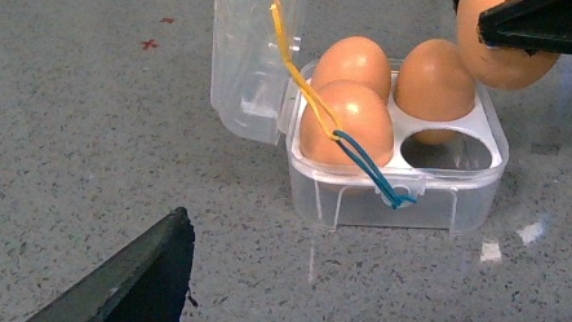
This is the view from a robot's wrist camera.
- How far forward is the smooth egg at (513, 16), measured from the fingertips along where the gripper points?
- 7.5 cm
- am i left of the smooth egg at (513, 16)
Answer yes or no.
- yes
